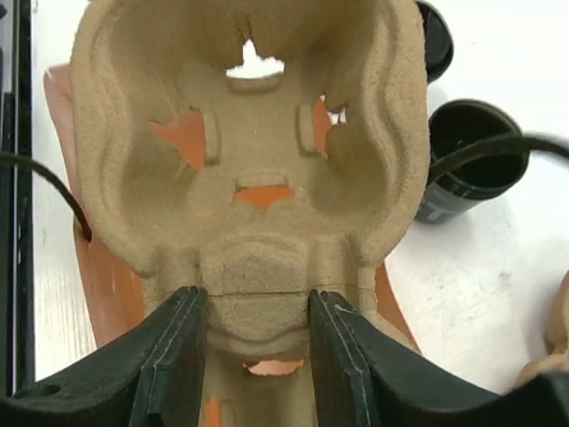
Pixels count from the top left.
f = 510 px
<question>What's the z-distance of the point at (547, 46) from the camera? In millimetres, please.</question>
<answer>Roughly 641 mm from the viewpoint.</answer>
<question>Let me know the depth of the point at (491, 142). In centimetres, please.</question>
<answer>Maybe 43.5 cm.</answer>
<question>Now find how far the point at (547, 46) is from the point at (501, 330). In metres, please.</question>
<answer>I'd say 0.377 m.</answer>
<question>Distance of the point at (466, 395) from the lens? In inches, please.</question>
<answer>It's 2.9 in away.</answer>
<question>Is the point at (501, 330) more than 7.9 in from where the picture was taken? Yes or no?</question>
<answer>yes</answer>
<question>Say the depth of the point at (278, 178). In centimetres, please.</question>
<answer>18.9 cm.</answer>
